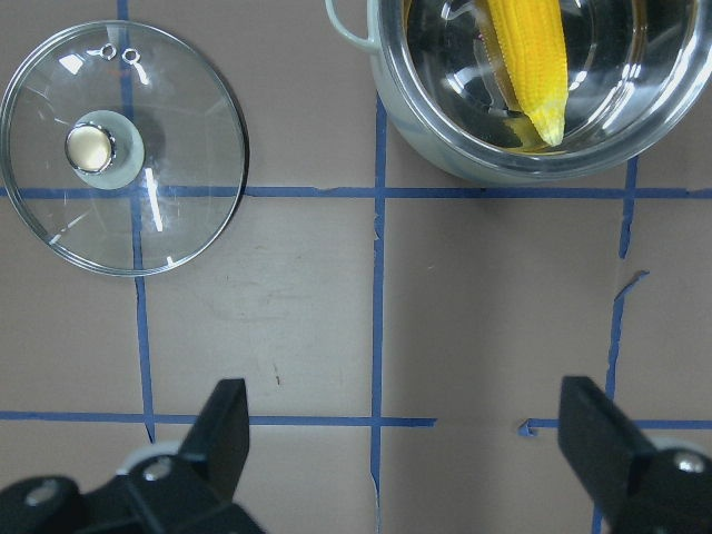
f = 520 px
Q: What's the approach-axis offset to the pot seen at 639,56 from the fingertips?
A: The fingertips would draw level with the pot seen at 639,56 after a forward move of 28.8 cm.
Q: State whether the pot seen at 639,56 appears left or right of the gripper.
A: Horizontally, the pot seen at 639,56 is offset from the gripper to the right.
